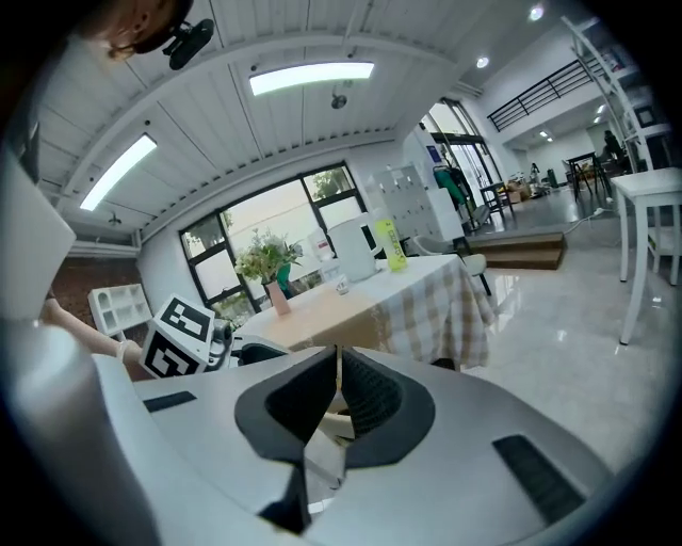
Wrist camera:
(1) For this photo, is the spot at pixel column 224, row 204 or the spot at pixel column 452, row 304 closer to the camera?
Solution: Of the spot at pixel column 224, row 204 and the spot at pixel column 452, row 304, nearest the camera position is the spot at pixel column 452, row 304.
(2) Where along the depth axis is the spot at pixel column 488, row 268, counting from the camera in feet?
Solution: The range from the camera to the spot at pixel column 488, row 268 is 6 ft.
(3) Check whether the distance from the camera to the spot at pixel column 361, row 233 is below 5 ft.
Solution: Yep
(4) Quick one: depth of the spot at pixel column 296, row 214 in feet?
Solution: By my estimate, the spot at pixel column 296, row 214 is 9 ft from the camera.
